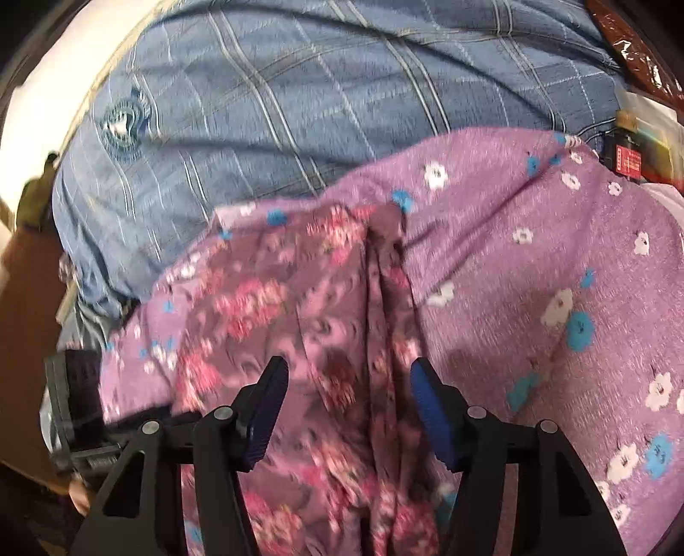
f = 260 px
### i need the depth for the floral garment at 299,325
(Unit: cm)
17

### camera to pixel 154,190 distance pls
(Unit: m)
0.31

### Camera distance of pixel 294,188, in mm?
287

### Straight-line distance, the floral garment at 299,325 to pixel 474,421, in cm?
13

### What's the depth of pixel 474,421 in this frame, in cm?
7

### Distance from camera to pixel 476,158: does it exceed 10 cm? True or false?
True.

